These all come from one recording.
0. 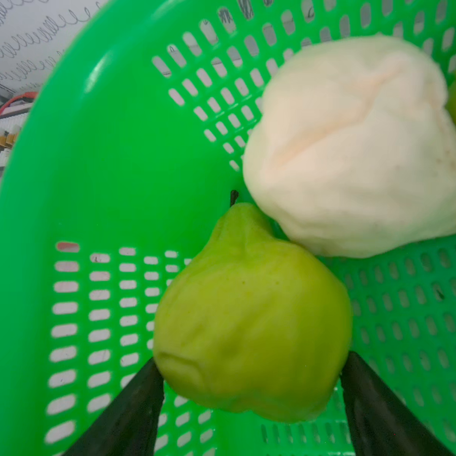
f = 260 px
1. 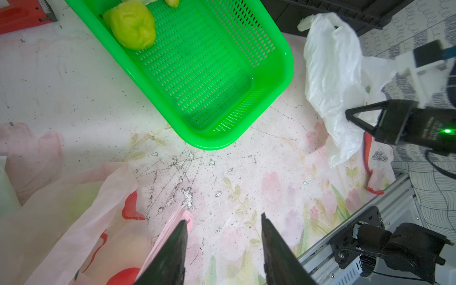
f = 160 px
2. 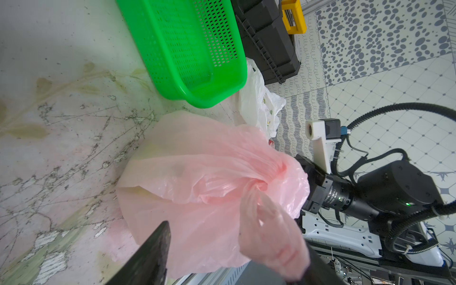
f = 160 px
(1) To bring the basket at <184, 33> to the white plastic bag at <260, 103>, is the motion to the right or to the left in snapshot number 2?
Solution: Right.
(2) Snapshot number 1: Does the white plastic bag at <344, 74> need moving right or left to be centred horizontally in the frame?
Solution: Left.
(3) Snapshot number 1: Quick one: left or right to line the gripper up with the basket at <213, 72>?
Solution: Left.
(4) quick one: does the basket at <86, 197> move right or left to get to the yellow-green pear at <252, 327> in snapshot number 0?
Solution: Right.
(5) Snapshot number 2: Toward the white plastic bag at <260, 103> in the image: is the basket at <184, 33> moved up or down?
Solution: Down.
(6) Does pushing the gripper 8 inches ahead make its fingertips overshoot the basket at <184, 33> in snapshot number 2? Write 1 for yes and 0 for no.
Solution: 0
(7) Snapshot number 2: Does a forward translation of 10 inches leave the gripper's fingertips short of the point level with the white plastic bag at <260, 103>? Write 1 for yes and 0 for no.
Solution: 1
